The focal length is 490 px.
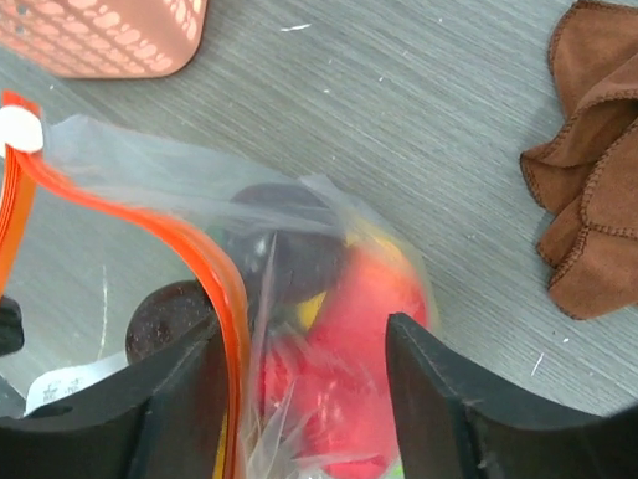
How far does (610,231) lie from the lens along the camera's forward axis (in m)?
0.295

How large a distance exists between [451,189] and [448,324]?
0.319 ft

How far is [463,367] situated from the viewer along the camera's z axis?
0.096 meters

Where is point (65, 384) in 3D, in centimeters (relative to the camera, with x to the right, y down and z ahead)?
(-11.2, 6.4, 21.0)

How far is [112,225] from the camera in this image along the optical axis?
1.309ft

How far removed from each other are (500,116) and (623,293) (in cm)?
14.9

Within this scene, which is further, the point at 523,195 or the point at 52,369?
the point at 52,369

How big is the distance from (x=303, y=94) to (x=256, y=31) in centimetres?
7.0

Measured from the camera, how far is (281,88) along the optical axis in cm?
39.2

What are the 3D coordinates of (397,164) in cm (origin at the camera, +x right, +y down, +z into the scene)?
(5.9, -5.5, 36.6)

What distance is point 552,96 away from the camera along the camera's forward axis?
0.355 metres

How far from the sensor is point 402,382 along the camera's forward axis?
0.407 feet

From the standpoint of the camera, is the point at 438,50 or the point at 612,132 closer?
the point at 612,132

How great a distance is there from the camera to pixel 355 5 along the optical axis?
392 millimetres

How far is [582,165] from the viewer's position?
1.071ft

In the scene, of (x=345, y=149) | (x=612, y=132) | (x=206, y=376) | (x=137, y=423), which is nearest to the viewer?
(x=137, y=423)

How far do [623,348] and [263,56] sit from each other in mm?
340

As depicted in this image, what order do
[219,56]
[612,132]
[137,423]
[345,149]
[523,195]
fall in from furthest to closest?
[219,56] → [345,149] → [523,195] → [612,132] → [137,423]

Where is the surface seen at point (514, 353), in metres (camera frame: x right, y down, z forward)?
(0.134, 0.078, 0.331)

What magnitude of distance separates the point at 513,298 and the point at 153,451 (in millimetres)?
305

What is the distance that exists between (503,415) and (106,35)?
1.151 feet

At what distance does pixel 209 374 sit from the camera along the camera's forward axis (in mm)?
118

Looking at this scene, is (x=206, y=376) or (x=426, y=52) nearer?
(x=206, y=376)
